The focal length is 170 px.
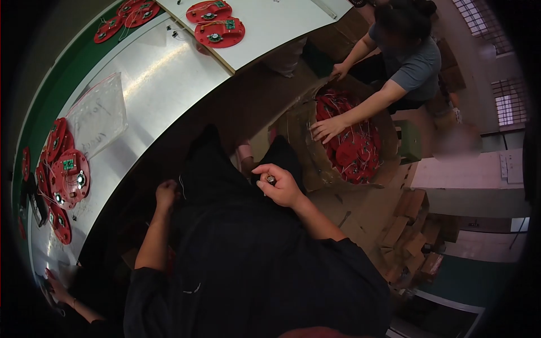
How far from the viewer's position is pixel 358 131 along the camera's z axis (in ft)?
2.92

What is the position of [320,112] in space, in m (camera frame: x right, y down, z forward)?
(0.240, -0.239, 0.819)

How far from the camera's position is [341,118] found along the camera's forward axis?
2.067ft

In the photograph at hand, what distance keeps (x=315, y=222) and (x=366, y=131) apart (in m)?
0.83

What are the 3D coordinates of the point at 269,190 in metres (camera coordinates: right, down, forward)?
(-0.004, 0.062, 0.357)

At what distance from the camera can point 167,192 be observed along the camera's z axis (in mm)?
442

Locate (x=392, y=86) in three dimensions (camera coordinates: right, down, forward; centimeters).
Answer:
(45.2, -28.0, 48.9)

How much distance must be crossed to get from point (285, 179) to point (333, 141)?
57.1 cm

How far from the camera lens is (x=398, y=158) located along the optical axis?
0.91 meters

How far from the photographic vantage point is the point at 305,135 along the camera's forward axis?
745mm

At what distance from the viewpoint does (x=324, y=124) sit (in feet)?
2.17

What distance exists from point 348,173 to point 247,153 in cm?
59.2

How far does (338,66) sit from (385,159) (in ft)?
2.21

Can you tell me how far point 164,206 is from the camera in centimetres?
41.4

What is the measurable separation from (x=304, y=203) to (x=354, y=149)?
23.15 inches

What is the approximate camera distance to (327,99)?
0.86 m

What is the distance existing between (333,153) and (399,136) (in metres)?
0.74

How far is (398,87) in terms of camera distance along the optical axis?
481 millimetres
